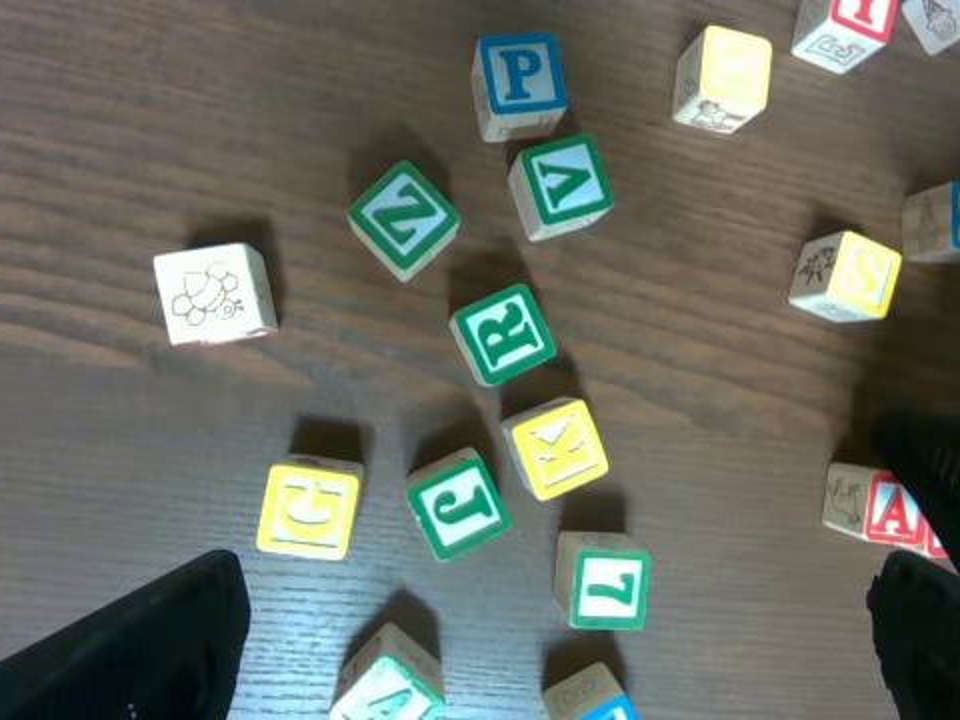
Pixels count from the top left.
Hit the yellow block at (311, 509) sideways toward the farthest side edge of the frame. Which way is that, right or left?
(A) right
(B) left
(A)
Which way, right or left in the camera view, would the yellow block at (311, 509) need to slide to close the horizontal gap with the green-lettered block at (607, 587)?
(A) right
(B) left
(A)
